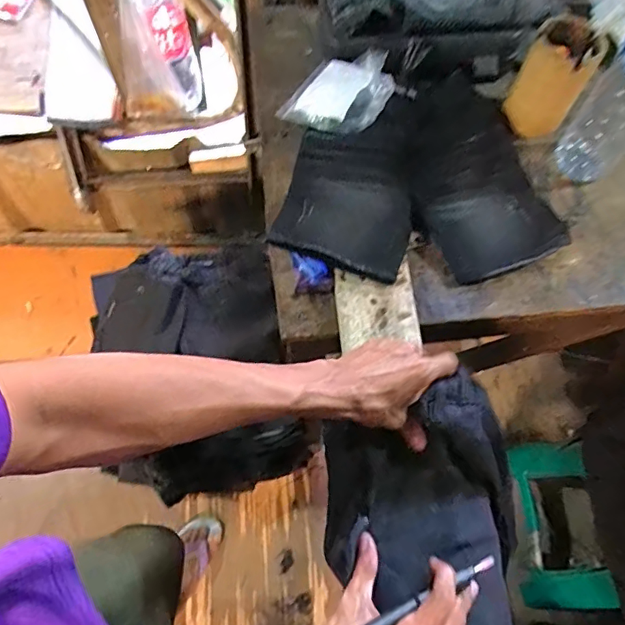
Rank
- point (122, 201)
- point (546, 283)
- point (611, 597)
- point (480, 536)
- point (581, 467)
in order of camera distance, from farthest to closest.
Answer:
point (122, 201), point (581, 467), point (611, 597), point (546, 283), point (480, 536)

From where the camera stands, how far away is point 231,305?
1.019 meters

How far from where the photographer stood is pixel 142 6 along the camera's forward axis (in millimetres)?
1045

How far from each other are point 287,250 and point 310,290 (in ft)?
0.197

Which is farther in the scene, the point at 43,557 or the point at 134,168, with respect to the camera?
the point at 134,168

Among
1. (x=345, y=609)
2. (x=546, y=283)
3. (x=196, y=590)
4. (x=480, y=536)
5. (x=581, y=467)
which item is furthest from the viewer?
(x=196, y=590)

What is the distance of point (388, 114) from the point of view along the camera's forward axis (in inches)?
29.38

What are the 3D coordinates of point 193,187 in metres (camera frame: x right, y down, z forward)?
(-0.335, -0.349, 1.414)

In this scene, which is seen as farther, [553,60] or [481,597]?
[553,60]

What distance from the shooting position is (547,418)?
1565 mm

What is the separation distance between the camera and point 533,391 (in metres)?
1.552

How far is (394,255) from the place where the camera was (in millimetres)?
672

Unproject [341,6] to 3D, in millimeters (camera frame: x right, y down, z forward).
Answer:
(44, -461, 759)

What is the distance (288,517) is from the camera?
1.363 metres

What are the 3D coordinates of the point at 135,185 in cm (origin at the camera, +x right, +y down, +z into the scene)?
(-48.2, -34.6, 137.7)

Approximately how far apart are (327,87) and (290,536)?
110.9 cm

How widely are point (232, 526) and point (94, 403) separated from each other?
1135 mm

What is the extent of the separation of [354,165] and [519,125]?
0.286 m

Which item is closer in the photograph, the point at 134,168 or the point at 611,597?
the point at 611,597

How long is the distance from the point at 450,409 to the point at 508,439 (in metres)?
1.118

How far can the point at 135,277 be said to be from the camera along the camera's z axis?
3.247 feet

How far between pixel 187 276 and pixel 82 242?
0.792m

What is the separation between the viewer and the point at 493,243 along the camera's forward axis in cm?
70.2
